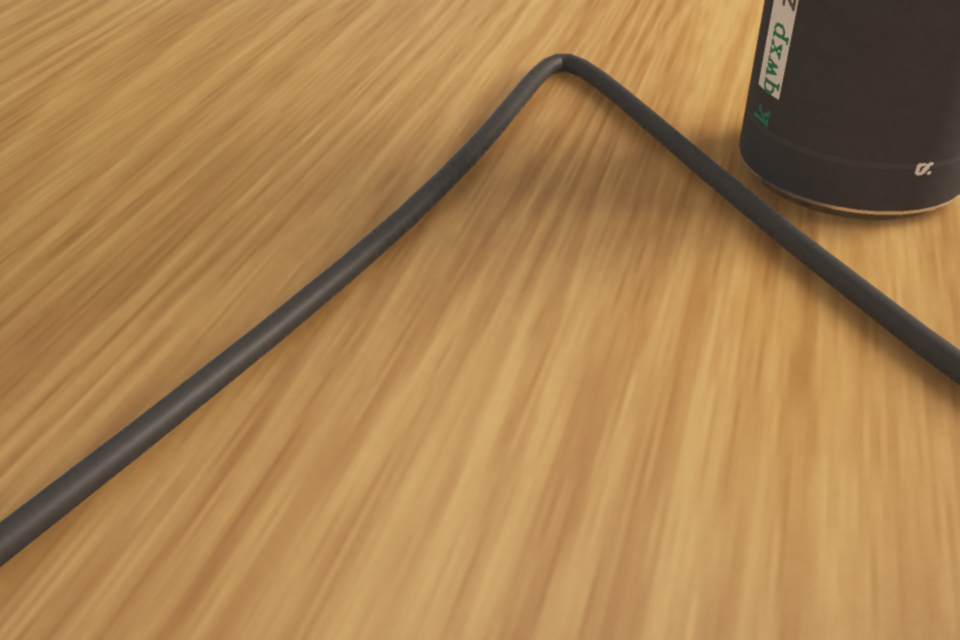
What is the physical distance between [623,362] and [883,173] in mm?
99

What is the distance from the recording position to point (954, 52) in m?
0.254

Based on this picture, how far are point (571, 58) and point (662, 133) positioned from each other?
6.3 cm

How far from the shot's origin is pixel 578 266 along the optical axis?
26.5 cm

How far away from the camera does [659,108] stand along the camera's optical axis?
13.60 inches

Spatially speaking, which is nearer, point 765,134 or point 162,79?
point 765,134

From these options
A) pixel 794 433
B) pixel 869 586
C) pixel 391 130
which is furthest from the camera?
pixel 391 130

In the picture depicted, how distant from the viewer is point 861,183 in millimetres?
276

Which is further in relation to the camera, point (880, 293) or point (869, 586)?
point (880, 293)

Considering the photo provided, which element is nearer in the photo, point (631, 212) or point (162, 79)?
point (631, 212)

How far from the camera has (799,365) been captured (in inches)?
9.16

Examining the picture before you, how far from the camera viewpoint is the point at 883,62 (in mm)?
257

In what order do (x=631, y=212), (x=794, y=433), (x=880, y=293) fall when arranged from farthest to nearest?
(x=631, y=212) → (x=880, y=293) → (x=794, y=433)

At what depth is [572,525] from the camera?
192mm

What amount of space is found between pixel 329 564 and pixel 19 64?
26.8 centimetres

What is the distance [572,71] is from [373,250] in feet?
0.459

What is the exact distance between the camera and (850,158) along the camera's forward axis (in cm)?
27.4

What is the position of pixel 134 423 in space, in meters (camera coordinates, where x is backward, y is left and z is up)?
(-0.204, 0.069, -0.021)

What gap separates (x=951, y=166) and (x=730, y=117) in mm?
82

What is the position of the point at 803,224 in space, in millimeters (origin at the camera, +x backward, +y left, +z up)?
(-284, -90, 27)

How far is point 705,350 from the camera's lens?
0.237 metres

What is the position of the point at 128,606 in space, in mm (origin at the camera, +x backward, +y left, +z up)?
(-176, 60, -49)
